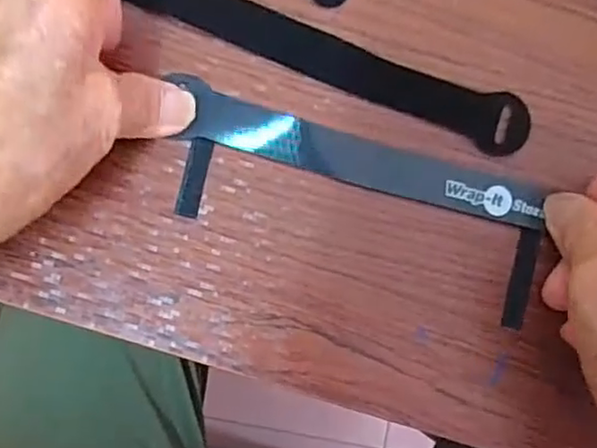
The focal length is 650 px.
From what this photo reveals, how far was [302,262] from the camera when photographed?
27.8cm

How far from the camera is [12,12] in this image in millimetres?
200

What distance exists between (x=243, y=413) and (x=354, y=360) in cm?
57.5

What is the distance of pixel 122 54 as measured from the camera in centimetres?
27.5

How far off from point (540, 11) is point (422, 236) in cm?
11.5

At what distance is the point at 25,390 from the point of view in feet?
1.16

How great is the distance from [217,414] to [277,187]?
1.929ft

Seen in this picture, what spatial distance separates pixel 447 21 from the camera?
0.30m

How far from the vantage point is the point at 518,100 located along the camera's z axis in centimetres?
29.5

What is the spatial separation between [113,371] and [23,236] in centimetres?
11.3

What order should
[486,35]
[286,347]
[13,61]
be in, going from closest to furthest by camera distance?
[13,61], [286,347], [486,35]

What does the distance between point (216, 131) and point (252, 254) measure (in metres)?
0.06

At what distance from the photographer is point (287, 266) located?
0.912ft

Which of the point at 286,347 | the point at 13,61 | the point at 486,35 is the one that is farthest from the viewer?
the point at 486,35

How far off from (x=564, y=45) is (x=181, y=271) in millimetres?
197

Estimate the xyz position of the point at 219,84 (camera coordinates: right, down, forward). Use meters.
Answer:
(-0.034, -0.058, 0.285)

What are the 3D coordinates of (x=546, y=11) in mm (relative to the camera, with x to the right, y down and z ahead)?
(111, -93, 301)

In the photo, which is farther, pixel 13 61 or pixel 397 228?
pixel 397 228

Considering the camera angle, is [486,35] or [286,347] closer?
[286,347]

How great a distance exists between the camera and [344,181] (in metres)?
0.29

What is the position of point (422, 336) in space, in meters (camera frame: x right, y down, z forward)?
(0.054, 0.050, 0.276)

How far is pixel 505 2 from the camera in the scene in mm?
302
